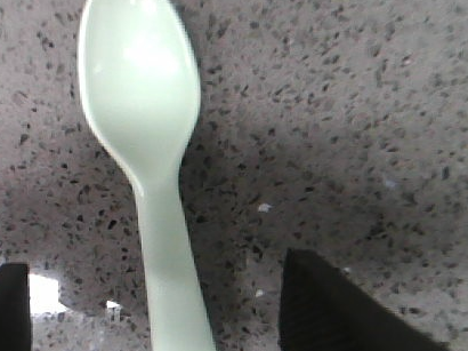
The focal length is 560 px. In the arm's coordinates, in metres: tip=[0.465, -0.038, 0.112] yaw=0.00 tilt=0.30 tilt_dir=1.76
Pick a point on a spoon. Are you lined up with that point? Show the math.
Spoon: pixel (140, 72)
Going straight down, the gripper lands at: (159, 249)
Offset right in the image ≈ -0.006 m
Offset up in the image ≈ 0.049 m
Image right, in the arm's axes = (cos(yaw), sin(yaw)) = (cos(0.00), sin(0.00)) = (1.000, 0.000)
Image up, in the arm's axes = (-sin(yaw), cos(yaw)) = (0.000, 1.000)
Move = offset right * image right + offset up * image up = -0.006 * (1.000, 0.000) + 0.049 * (0.000, 1.000) = (-0.006, 0.049) m
New position = tip + move = (0.465, -0.038) + (-0.006, 0.049) = (0.459, 0.011) m
Distance to move = sqrt((-0.006)^2 + 0.049^2) = 0.049 m
Lined up (within 0.02 m)? 0.049 >= 0.02, so no
